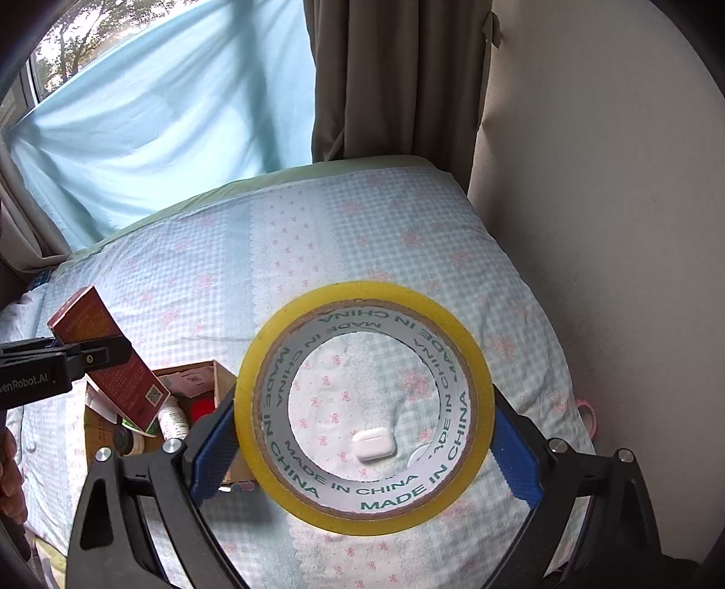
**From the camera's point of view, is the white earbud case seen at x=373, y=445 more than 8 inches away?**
yes

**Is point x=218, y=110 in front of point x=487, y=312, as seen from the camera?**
no

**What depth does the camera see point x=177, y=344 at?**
I'd say 17.3 inches.

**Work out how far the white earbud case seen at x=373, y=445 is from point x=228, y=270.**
About 16.9 inches.

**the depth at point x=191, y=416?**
Estimated at 14.7 inches.

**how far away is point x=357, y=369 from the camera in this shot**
Roughly 16.7 inches from the viewpoint.

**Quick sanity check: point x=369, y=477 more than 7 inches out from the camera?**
yes

